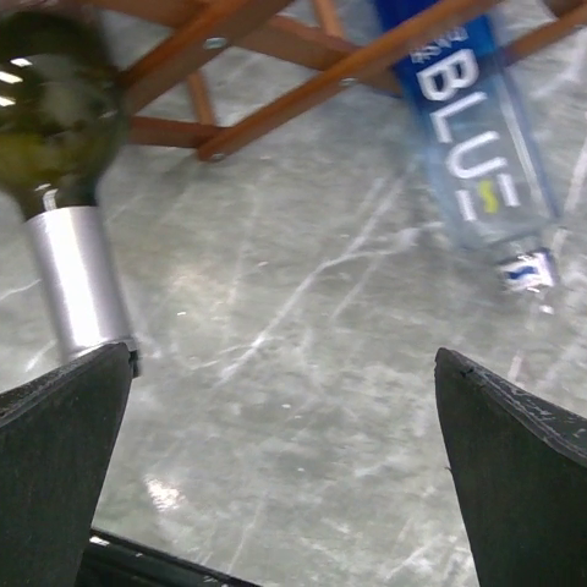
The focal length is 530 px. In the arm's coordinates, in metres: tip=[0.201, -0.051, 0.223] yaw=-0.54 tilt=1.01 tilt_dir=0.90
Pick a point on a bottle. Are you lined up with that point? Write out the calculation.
Bottle: pixel (21, 92)
Where the gripper would land if it went straight down: (233, 354)
Gap right in the image: about -0.088 m
Gap up in the image: about 0.093 m
Image right, in the arm's axes = (cos(yaw), sin(yaw)) = (cos(-0.54), sin(-0.54)) = (0.858, -0.514)
Image up, in the arm's axes = (-sin(yaw), cos(yaw)) = (0.514, 0.858)
Move = gap right * image right + gap up * image up = -0.088 * (0.858, -0.514) + 0.093 * (0.514, 0.858) = (-0.028, 0.125) m
Target = tip + move = (0.201, -0.051) + (-0.028, 0.125) = (0.173, 0.074) m
Distance to move = sqrt((-0.028)^2 + 0.125^2) = 0.128 m
Lined up (within 0.02 m)? 0.128 >= 0.02, so no
